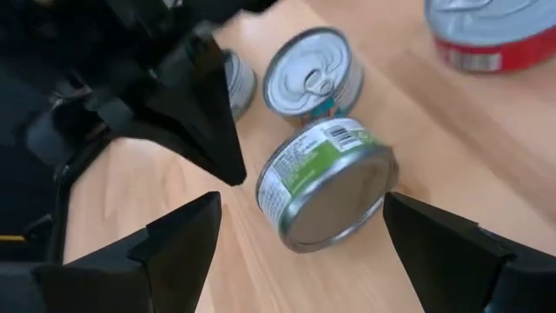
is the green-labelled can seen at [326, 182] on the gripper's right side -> yes
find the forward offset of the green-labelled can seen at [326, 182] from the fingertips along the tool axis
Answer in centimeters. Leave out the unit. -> 2.8
